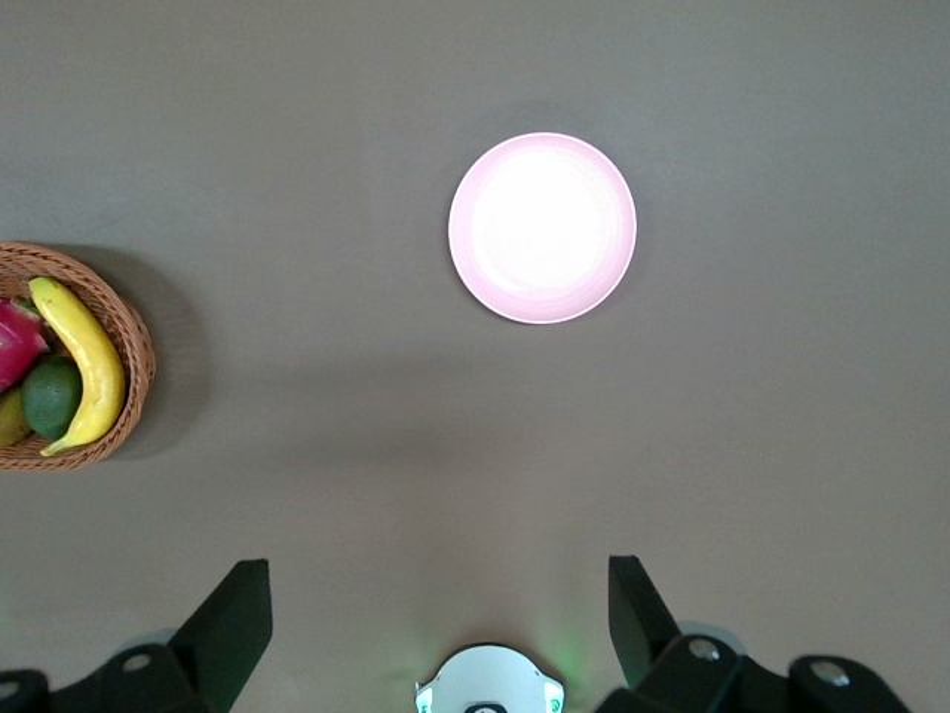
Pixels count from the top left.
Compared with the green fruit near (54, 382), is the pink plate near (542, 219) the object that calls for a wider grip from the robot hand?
yes
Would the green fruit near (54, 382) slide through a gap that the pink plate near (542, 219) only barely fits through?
yes
